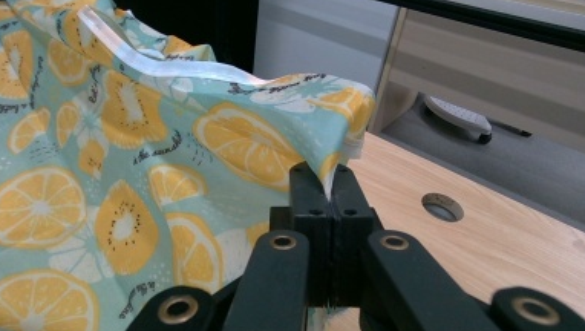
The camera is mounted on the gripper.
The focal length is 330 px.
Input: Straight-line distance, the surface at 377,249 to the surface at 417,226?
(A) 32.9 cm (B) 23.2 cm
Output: A
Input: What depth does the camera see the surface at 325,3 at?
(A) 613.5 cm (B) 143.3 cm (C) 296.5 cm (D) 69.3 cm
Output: B
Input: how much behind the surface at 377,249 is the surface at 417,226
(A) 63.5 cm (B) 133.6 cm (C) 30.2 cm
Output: C
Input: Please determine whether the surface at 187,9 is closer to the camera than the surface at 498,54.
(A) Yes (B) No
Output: B
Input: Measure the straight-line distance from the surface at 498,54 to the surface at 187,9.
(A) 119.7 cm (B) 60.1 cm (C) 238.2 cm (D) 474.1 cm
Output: A
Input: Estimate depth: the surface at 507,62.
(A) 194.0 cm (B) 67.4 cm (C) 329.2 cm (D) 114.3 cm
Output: D
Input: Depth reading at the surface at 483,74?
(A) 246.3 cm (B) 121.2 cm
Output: B
